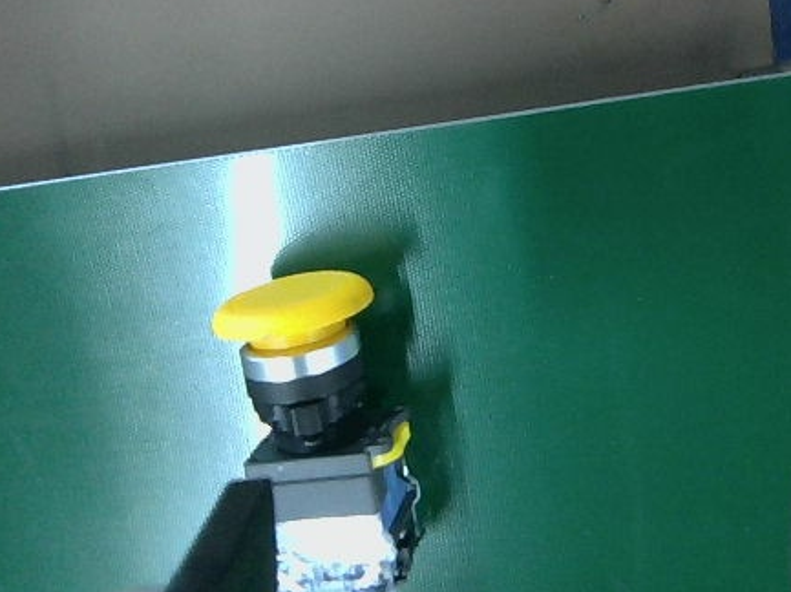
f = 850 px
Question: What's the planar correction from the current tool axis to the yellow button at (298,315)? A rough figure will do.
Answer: left by 5cm, then up by 2cm

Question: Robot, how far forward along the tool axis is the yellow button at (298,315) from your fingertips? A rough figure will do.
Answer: 5cm

